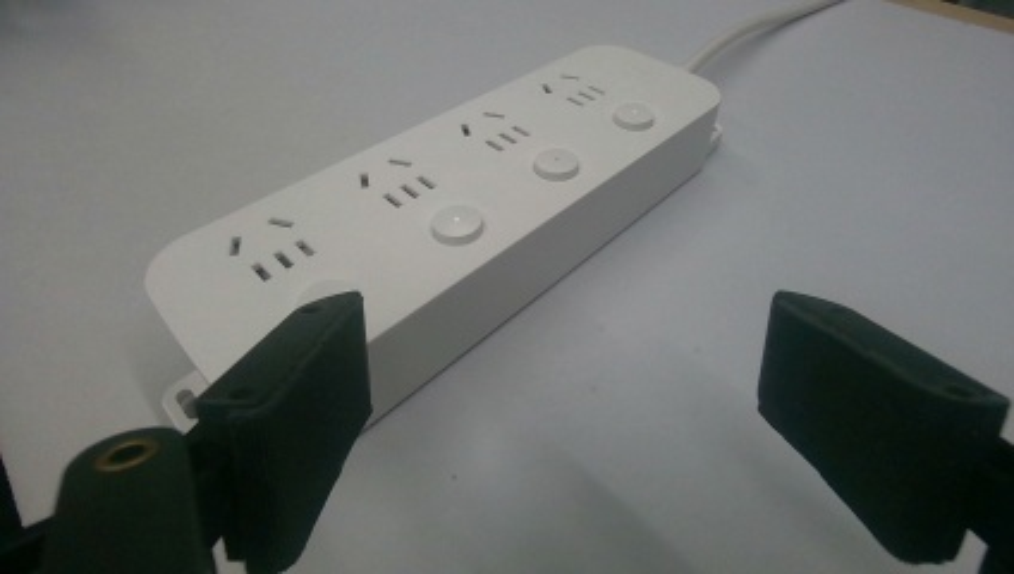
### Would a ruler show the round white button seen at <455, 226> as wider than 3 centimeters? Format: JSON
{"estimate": false}

